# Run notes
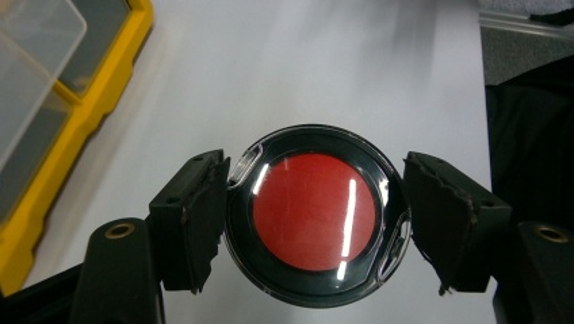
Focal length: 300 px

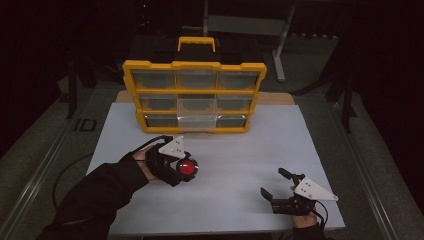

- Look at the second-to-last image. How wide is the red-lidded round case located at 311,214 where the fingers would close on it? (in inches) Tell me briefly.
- About 2.0 in.
